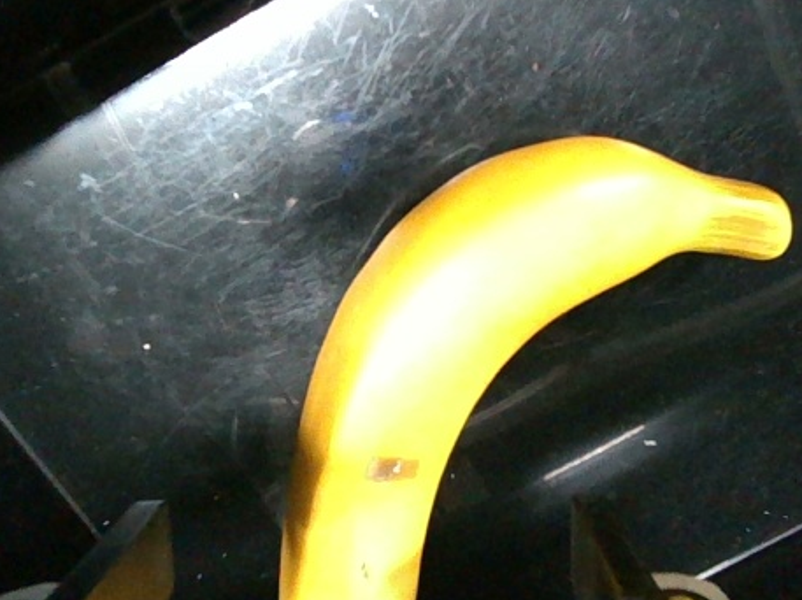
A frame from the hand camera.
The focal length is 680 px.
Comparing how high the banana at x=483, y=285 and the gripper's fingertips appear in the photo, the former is higher.
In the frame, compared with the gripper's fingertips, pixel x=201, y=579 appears lower.
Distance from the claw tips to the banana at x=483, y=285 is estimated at 6.4 cm.
